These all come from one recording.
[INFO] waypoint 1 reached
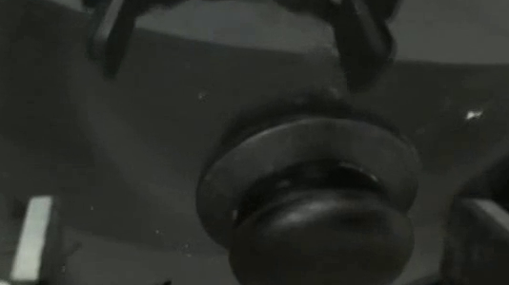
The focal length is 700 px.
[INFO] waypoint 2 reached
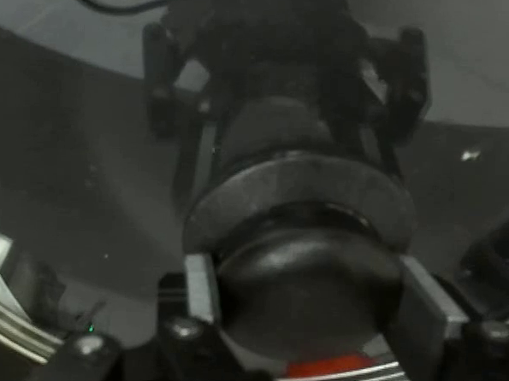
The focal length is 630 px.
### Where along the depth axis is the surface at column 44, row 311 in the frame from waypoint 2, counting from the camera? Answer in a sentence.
The camera is separated from the surface at column 44, row 311 in the frame from waypoint 2 by 227 millimeters.

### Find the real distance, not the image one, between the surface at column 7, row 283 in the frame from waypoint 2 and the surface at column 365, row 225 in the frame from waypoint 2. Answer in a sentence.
The 3D distance between the surface at column 7, row 283 in the frame from waypoint 2 and the surface at column 365, row 225 in the frame from waypoint 2 comes to 137 millimeters.

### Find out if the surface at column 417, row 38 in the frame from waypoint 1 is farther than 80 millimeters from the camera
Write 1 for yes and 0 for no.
1

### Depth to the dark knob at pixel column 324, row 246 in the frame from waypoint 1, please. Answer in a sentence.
Along the camera's viewing axis, the dark knob at pixel column 324, row 246 in the frame from waypoint 1 is 179 millimeters out.

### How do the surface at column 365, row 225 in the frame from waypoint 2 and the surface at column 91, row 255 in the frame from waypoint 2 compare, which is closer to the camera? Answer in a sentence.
The nearer to the camera, of the surface at column 365, row 225 in the frame from waypoint 2 and the surface at column 91, row 255 in the frame from waypoint 2, is the surface at column 365, row 225 in the frame from waypoint 2.

